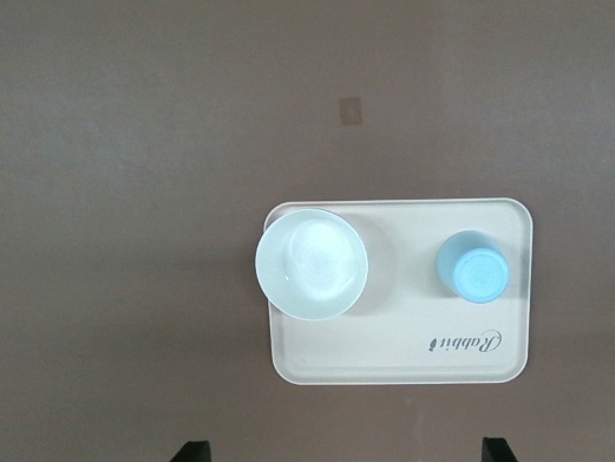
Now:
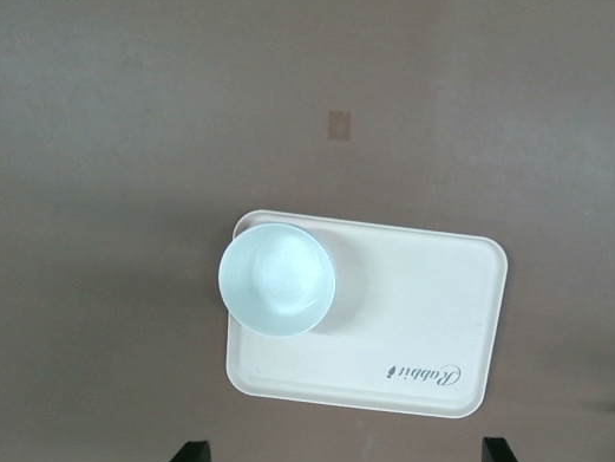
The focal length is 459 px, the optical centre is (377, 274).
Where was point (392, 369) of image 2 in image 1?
[433, 341]
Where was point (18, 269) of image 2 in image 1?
[70, 291]
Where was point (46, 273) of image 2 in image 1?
[95, 291]
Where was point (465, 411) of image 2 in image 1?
[511, 375]
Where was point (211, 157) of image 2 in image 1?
[235, 159]
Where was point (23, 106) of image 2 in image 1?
[59, 138]
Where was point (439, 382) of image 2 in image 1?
[481, 348]
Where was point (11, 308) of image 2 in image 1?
[67, 329]
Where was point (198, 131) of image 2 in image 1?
[220, 136]
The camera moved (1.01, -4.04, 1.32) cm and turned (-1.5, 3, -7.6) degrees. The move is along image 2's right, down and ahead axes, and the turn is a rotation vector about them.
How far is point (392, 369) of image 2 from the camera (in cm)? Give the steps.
In image 1: (433, 341)
Lens distortion: small
With the camera's turn undone = (433, 341) rotated by (1.5, -3, 7.6) degrees = (400, 334)
Shift in y = 334 − 369 = -35 px
Pixels from centre = 334 − 274 = 60 px
Depth = (focal length × move down − pixels from centre × move ahead) ÷ shift = (459 × (-4.04) − 60 × 1.32) ÷ (-35) = (-1854.36 − 79.2) ÷ (-35) = -1933.56 ÷ (-35) = 55.2 cm
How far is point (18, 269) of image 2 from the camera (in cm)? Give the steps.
In image 1: (70, 291)
Lens distortion: small
With the camera's turn undone = (70, 291) rotated by (1.5, -3, 7.6) degrees = (35, 235)
Shift in y = 235 − 269 = -34 px
Pixels from centre = 235 − 274 = -39 px
Depth = (focal length × move down − pixels from centre × move ahead) ÷ shift = (459 × (-4.04) − (-39) × 1.32) ÷ (-34) = (-1854.36 − (-51.48)) ÷ (-34) = -1802.88 ÷ (-34) = 53.0 cm
